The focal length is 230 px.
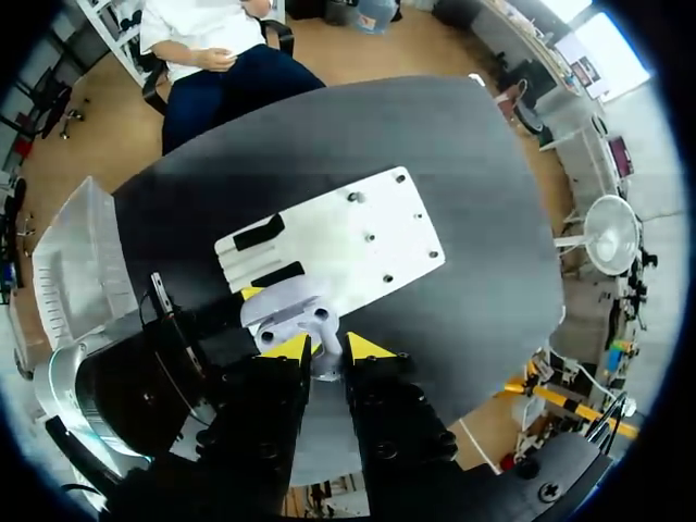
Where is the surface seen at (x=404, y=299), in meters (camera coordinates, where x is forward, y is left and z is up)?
(0.317, -0.098, -0.066)

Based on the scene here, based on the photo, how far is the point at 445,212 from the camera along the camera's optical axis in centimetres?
33.3

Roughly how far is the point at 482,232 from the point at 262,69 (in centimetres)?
77.1

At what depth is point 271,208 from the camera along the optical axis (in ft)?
1.00

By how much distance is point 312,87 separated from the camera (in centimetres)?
58.2

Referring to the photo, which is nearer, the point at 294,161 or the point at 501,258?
the point at 294,161

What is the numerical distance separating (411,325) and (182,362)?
0.30m

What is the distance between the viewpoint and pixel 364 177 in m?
0.32

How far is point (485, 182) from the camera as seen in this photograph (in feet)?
1.15

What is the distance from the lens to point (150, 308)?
271mm

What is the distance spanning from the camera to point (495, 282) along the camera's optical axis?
1.122 ft

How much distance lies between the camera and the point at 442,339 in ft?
1.06

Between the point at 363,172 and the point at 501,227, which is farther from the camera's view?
the point at 501,227

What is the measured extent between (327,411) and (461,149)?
503mm

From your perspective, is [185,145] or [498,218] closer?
[185,145]

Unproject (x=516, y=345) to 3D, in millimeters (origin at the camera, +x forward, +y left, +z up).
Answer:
(348, -383, -195)

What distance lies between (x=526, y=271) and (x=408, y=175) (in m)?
0.33

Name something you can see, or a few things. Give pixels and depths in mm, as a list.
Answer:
- open case [285,310]: 121 mm
- small pale earbud [323,332]: 126 mm
